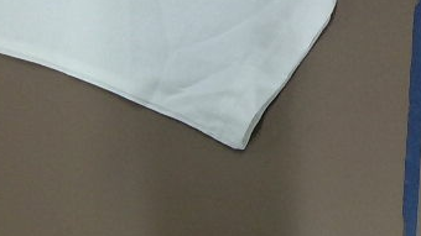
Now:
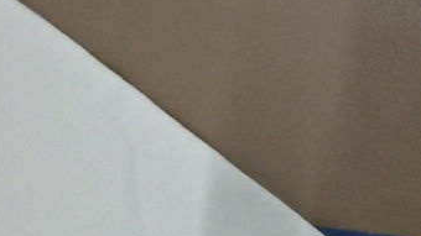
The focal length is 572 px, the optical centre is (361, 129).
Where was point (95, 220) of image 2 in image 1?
out of view
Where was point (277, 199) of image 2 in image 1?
out of view
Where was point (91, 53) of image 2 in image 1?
out of view
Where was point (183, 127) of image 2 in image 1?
out of view
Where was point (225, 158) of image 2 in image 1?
out of view
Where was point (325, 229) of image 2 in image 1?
out of view
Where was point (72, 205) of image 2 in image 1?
out of view
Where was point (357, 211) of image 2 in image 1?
out of view
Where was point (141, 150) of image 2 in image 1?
out of view
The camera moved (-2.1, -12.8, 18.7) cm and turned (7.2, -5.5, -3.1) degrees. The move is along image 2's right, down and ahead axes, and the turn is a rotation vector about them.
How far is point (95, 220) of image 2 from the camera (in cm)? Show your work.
Same point in image 1: out of view, so can't triangulate
Depth by eye ≈ 20.8 cm
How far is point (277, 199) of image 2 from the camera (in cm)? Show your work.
Same point in image 1: out of view, so can't triangulate
Depth by eye ≈ 20.3 cm
